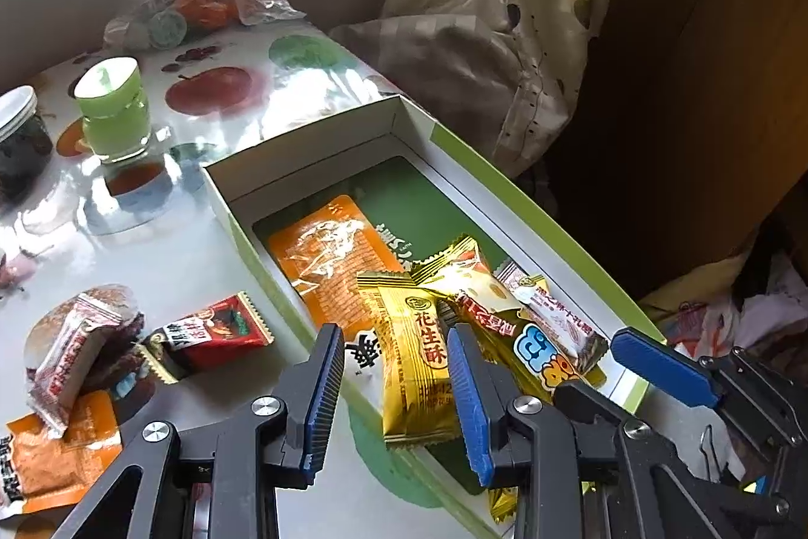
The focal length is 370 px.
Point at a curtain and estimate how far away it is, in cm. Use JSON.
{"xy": [504, 16], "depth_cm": 48.5}
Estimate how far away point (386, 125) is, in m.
0.27
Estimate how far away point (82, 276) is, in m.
0.17
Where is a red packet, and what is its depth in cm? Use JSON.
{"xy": [214, 334], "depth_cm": 15.4}
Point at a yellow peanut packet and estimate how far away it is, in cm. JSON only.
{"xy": [417, 367], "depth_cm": 13.6}
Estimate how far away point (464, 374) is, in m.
0.10
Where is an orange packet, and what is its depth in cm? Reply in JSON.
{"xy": [329, 258], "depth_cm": 19.3}
